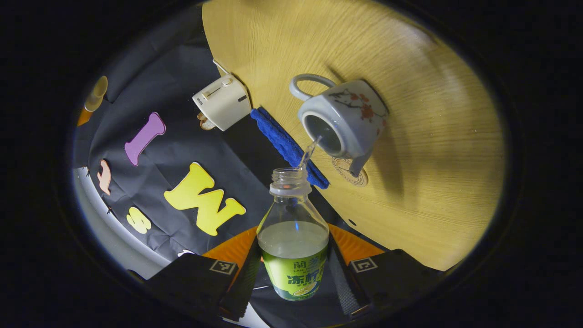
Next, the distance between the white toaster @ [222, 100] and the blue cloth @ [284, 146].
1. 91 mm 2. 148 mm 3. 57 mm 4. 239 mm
4
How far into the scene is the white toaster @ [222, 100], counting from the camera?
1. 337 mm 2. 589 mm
1
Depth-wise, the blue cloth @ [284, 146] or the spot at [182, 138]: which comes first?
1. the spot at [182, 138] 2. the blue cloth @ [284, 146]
2
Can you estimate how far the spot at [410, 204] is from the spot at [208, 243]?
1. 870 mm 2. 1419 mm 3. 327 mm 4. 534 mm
1
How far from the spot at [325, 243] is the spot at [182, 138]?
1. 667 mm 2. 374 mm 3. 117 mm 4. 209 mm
1
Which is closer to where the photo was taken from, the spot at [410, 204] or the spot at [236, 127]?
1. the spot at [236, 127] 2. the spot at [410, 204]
2
